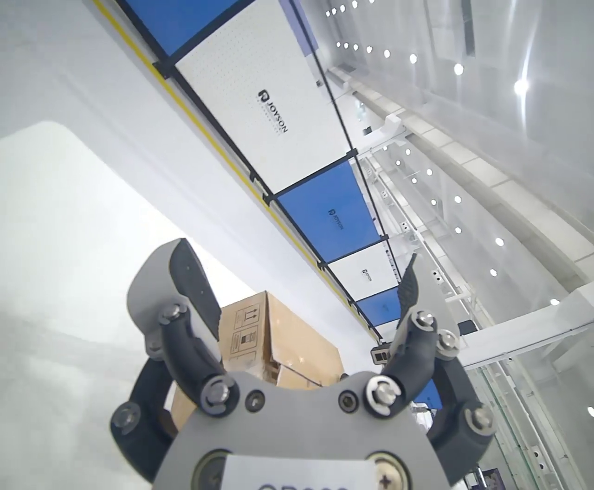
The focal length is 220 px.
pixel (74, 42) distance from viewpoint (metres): 1.1
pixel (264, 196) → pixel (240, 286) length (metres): 2.2
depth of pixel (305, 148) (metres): 2.3
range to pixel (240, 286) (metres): 0.6
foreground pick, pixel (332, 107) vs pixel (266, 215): pixel (332, 107)
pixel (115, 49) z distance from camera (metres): 1.3
